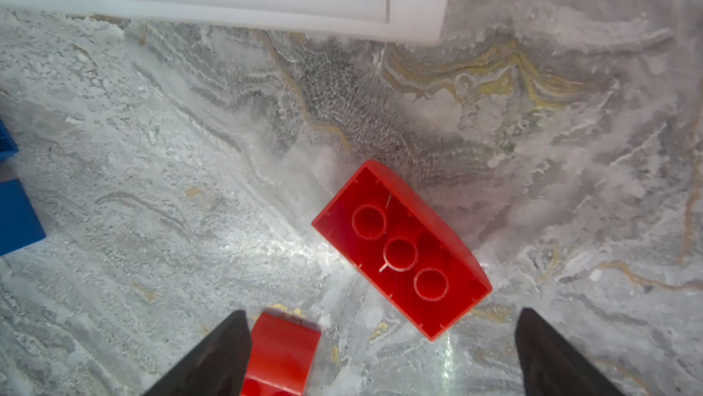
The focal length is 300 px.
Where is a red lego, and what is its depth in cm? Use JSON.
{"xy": [379, 222], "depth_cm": 11.3}
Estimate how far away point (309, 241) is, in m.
0.140
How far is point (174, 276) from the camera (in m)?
0.153
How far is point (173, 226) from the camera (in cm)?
14.7
